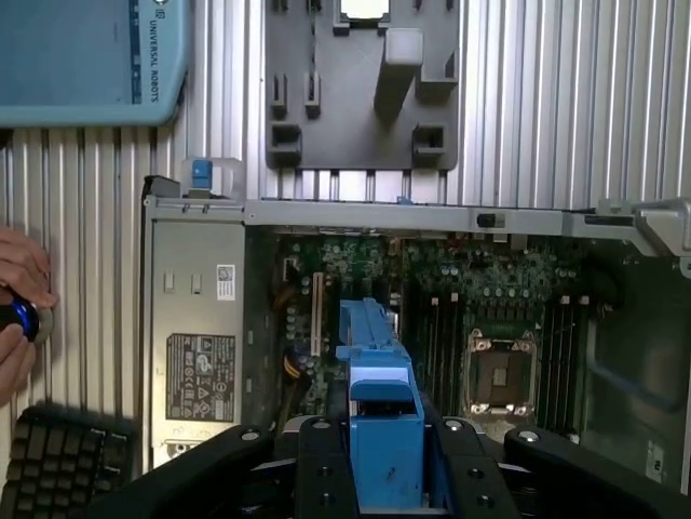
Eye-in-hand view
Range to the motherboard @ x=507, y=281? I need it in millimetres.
around 450mm

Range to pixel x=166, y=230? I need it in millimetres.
around 301mm

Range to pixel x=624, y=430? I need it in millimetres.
around 386mm

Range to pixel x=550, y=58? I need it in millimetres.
around 453mm

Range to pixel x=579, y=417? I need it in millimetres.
around 452mm

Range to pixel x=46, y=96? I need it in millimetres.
around 428mm

